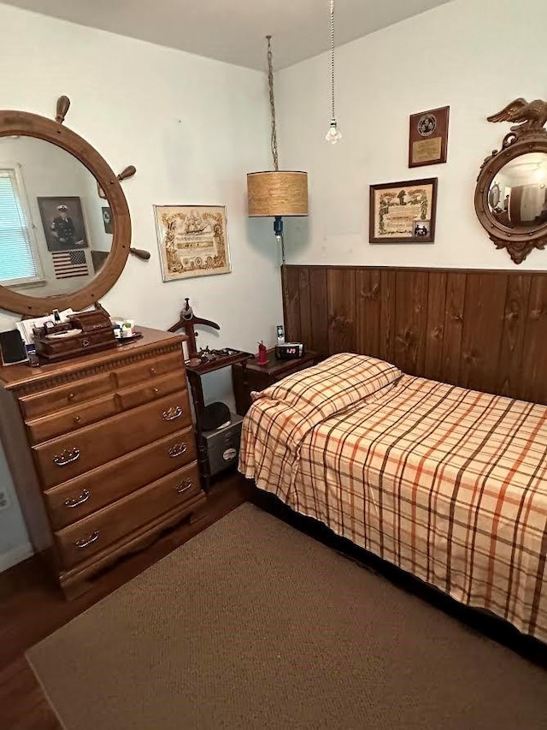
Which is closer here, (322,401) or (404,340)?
(322,401)

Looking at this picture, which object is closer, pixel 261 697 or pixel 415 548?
pixel 261 697

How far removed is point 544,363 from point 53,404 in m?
2.26

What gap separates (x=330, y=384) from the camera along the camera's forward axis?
2203 millimetres

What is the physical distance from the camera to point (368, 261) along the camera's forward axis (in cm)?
268

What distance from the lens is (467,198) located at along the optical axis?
7.21 ft

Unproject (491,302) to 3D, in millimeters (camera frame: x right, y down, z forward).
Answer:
(1142, -326, 2211)

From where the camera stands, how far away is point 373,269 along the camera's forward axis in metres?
2.64

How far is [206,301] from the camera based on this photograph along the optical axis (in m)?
2.71

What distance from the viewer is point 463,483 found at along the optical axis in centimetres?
153

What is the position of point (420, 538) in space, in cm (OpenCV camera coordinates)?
(56, 66, 162)

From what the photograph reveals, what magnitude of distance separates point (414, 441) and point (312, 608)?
31.3 inches

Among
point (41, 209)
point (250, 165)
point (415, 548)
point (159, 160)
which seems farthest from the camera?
point (250, 165)

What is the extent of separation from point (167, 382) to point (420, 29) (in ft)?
7.18

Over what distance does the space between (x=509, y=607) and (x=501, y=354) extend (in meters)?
1.26

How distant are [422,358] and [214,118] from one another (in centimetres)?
192

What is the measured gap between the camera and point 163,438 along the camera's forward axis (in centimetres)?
202

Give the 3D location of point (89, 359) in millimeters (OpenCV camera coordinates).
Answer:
(-753, -24, 1728)

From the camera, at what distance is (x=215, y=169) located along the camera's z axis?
2609 millimetres

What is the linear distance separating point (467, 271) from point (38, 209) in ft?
7.06

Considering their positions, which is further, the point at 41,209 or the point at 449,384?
the point at 449,384

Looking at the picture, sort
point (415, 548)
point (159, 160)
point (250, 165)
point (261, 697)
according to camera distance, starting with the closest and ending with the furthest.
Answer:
point (261, 697) → point (415, 548) → point (159, 160) → point (250, 165)

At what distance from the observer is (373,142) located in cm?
247
